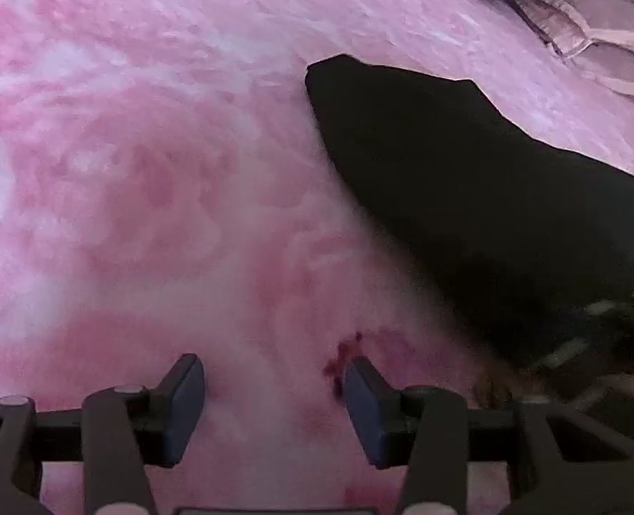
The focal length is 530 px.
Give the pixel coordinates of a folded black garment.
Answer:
(484, 184)

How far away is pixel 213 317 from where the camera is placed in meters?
0.181

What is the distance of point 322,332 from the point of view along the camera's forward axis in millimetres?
199

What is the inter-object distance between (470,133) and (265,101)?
129 millimetres

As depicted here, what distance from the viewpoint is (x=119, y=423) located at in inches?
3.44

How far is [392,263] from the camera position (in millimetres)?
245

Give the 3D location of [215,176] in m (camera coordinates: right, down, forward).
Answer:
(-0.045, -0.036, 0.231)

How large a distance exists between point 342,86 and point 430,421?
251mm

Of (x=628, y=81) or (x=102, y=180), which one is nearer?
(x=102, y=180)

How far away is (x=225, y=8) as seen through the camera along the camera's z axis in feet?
1.236

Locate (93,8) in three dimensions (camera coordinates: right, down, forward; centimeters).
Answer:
(-14.2, -16.0, 29.2)

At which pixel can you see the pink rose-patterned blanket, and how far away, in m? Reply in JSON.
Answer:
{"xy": [40, 141], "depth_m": 0.195}

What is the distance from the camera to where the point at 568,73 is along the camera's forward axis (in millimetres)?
834

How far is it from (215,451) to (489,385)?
127mm

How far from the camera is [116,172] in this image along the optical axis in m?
0.205

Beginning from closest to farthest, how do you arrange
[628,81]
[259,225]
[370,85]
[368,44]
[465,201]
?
[259,225]
[465,201]
[370,85]
[368,44]
[628,81]

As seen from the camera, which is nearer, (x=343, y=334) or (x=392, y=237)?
(x=343, y=334)

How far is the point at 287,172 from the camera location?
0.839 ft

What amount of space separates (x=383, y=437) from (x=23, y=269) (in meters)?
0.125
